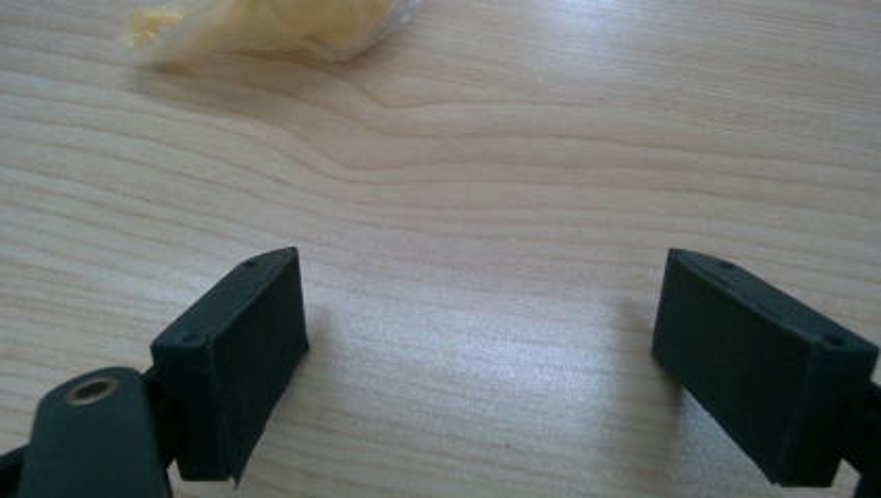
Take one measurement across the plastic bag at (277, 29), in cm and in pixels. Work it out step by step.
Physical size ≈ 9.3 cm
Edges: (125, 33), (395, 27)
Apparent size = √((395 - 125)² + (33 - 27)²) = 270 px
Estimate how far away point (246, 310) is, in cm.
6.8
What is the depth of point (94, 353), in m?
0.102
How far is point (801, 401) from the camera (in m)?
0.060
